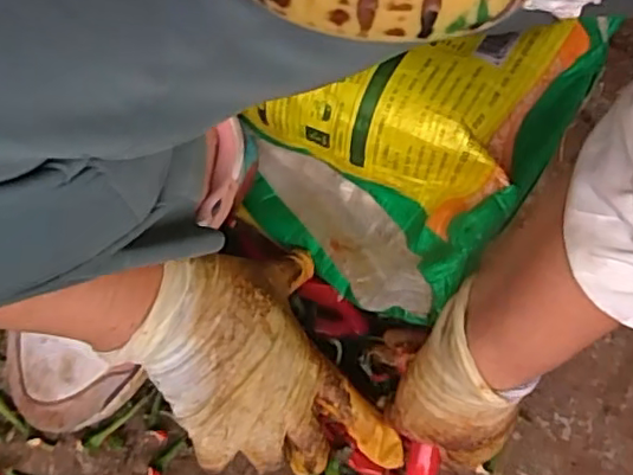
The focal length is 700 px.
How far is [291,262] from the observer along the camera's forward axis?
0.460 meters

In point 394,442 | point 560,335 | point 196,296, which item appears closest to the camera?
point 560,335

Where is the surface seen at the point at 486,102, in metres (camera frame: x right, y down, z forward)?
(0.096, -0.076, 0.396)

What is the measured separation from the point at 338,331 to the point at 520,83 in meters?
0.194

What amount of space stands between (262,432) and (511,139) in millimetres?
226

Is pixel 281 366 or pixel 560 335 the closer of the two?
pixel 560 335

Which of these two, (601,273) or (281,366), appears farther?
(281,366)

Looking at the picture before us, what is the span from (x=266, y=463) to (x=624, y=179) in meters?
0.250

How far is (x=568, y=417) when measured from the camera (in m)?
0.462

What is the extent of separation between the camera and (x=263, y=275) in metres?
0.426

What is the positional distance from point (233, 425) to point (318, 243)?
137 millimetres

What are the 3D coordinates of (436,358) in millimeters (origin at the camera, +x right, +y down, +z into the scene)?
(60, 60, 350)

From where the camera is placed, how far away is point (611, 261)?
0.274 meters

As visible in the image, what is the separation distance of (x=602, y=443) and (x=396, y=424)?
15.8cm

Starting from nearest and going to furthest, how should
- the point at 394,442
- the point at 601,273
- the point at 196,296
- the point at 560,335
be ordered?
the point at 601,273, the point at 560,335, the point at 196,296, the point at 394,442

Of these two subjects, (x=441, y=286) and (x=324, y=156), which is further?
(x=324, y=156)

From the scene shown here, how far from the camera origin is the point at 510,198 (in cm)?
38.9

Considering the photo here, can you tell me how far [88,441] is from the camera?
0.442m

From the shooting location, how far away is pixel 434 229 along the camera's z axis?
0.414 m

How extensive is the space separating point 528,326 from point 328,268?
0.180m

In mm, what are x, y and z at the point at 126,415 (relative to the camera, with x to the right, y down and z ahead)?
(-123, 115, 453)

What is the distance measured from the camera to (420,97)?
1.295ft

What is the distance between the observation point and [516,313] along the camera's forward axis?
311 mm
